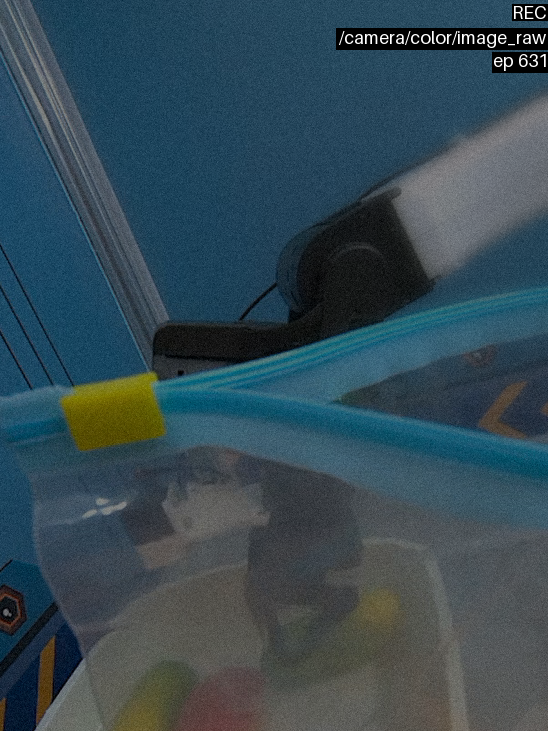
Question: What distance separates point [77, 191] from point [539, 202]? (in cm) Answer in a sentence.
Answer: The actual distance between point [77, 191] and point [539, 202] is close to 65.6 centimetres.

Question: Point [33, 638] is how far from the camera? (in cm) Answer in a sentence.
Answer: From the look of it, point [33, 638] is 56.2 centimetres from the camera.

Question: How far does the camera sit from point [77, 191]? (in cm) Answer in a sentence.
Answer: Point [77, 191] is at a depth of 88.1 centimetres.

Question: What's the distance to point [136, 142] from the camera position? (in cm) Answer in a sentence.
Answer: The depth of point [136, 142] is 88.8 centimetres.

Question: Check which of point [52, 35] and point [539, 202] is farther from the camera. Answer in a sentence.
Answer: Between point [52, 35] and point [539, 202], the one lying at greater depth is point [52, 35].

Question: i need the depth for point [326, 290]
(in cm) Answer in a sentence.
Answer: In camera coordinates, point [326, 290] has a depth of 34.8 centimetres.

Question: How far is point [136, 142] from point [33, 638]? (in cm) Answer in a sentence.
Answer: Point [136, 142] and point [33, 638] are 64.2 centimetres apart.

